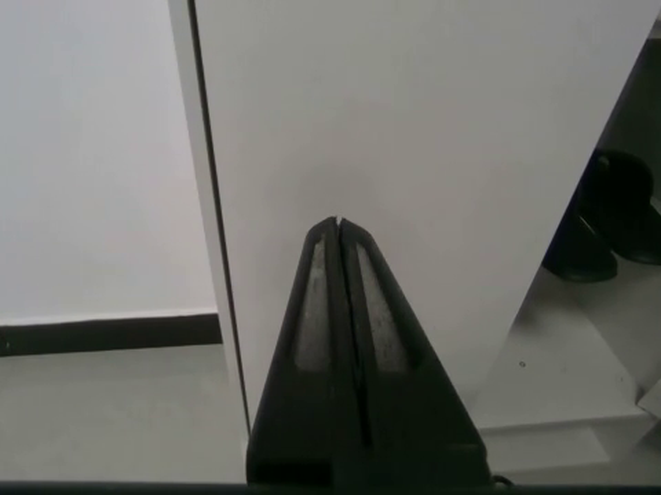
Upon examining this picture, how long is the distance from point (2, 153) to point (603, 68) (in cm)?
61.6

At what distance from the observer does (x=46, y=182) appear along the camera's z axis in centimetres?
55.9

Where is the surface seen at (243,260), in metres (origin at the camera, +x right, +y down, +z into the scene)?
(-0.061, 0.009, 0.309)

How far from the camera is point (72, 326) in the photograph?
2.329 ft

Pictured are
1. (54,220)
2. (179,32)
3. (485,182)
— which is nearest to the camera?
(179,32)

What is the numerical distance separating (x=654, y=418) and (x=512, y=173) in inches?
18.58

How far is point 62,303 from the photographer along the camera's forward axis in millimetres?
690

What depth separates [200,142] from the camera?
0.806 feet

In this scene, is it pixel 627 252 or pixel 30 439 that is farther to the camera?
pixel 30 439

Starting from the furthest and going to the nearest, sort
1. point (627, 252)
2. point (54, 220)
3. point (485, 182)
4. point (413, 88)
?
point (54, 220) > point (627, 252) > point (485, 182) > point (413, 88)

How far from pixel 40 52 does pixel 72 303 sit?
388 millimetres

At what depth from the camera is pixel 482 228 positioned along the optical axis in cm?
33.4

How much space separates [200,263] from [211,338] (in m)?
0.163

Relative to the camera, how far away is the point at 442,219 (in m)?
0.321

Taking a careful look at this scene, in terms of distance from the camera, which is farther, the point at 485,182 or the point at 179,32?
the point at 485,182

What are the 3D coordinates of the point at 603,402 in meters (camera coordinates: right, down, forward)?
(0.345, 0.197, 0.592)

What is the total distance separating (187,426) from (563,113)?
0.635 meters

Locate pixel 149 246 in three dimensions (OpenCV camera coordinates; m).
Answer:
(-0.266, -0.001, 0.644)

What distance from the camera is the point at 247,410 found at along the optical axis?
422 mm

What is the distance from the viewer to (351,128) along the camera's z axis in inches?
10.35

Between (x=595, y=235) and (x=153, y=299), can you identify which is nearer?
(x=595, y=235)

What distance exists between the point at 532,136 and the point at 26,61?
0.505 meters

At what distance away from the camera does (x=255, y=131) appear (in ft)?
0.826
